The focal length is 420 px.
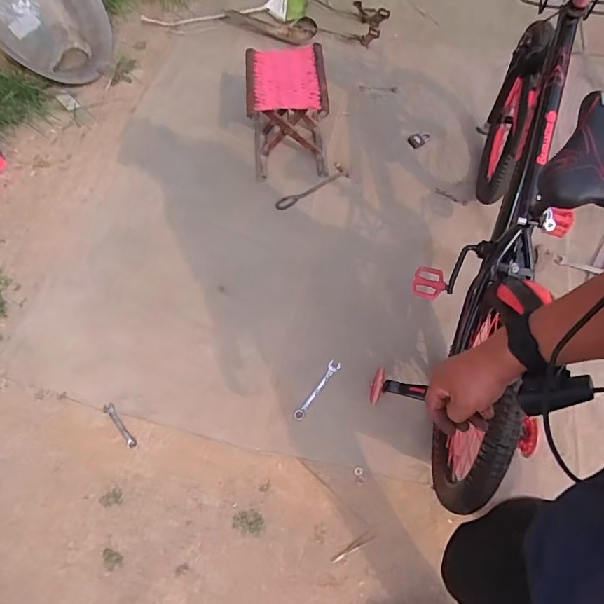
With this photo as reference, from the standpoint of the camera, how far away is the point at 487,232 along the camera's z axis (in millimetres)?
1369

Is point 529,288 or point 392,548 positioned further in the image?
point 392,548

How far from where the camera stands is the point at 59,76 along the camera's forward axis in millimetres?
1738

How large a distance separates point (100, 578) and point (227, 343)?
65.3 cm

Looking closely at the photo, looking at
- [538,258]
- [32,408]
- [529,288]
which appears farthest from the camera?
[538,258]

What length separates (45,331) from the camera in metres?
1.29

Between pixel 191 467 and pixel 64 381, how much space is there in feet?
1.51

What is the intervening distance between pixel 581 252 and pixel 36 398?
5.532ft

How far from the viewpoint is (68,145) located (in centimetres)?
160.9

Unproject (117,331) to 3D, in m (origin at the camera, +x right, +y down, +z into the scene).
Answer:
(-0.570, 0.092, 1.303)

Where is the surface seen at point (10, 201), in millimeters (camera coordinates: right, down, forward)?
(-1038, -358, 1504)

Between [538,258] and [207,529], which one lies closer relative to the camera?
[207,529]

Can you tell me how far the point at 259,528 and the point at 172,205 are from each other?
1.05 meters

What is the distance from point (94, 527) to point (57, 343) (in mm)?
539

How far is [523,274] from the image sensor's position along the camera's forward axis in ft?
2.83

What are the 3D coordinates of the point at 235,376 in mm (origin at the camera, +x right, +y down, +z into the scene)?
(-196, 218, 1235)

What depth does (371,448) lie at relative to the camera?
1132 mm

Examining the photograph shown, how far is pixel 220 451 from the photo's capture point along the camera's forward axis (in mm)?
1140

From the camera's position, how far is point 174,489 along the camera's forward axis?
3.623ft

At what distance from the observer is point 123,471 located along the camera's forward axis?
1121mm

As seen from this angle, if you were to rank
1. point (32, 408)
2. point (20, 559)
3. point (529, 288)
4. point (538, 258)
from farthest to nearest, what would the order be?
point (538, 258) → point (32, 408) → point (20, 559) → point (529, 288)

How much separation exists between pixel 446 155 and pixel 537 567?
141.5cm

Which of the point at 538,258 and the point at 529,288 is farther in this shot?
the point at 538,258
